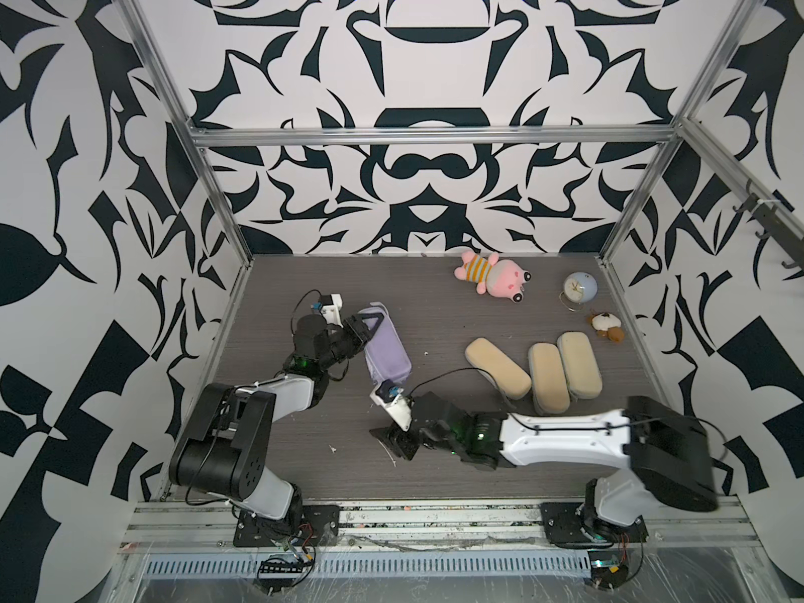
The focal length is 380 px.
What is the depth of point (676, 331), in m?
0.95
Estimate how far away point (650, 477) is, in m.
0.42
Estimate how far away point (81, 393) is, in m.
0.64
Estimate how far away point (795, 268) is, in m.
0.63
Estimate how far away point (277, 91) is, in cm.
87.6
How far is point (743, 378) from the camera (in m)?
0.77
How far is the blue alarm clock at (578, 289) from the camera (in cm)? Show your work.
Edge pixels: (564, 303), (592, 275)
Actual span ≈ 10.8 cm
Span in the image = √((592 − 564)² + (303 − 275)²) = 40 px
Depth = focal length × actual span ÷ span in the image = 380 × 10.8 ÷ 40 = 102.6 cm
